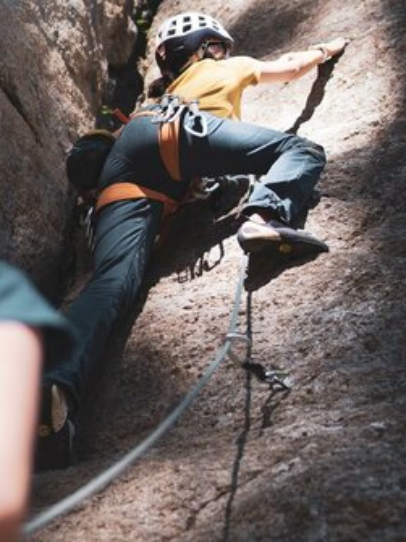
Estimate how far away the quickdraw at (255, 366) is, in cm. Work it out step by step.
Opposite edges: (225, 336), (289, 389)
Actual span ~ 36.5 cm
Span in the image = sqrt((289 - 225)**2 + (389 - 336)**2) = 83 px
Focal length ~ 930 px
Depth = focal length * actual span / span in the image = 930 * 36.5 / 83 = 409.0 cm
